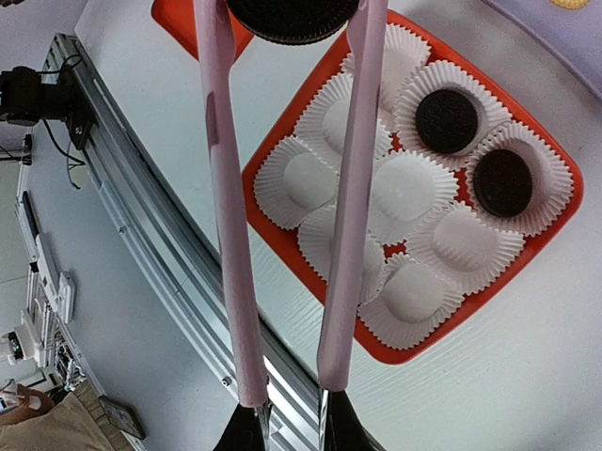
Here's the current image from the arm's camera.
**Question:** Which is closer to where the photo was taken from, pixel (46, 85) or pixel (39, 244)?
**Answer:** pixel (46, 85)

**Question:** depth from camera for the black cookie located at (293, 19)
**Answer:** ~9.4 cm

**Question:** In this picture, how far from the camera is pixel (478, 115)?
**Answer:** ~18.5 cm

